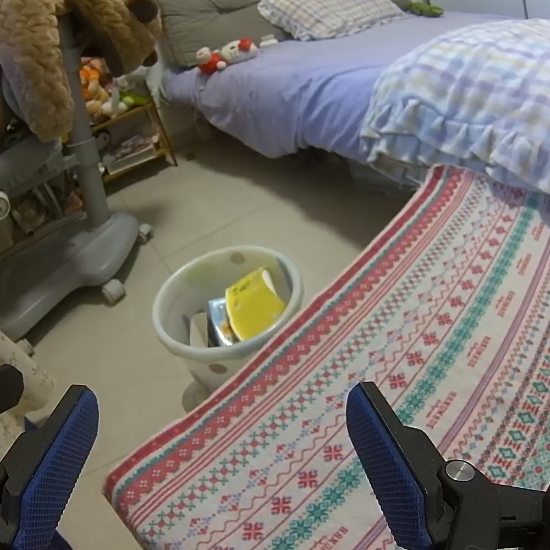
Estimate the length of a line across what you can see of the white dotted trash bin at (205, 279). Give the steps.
True size ~ 18.6 cm
Opposite edges: (172, 352), (280, 253)
Size in the image = sqrt((280 - 172)**2 + (352 - 253)**2) = 147 px
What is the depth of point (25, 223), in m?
1.656
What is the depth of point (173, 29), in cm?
151.7
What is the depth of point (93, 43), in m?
1.003
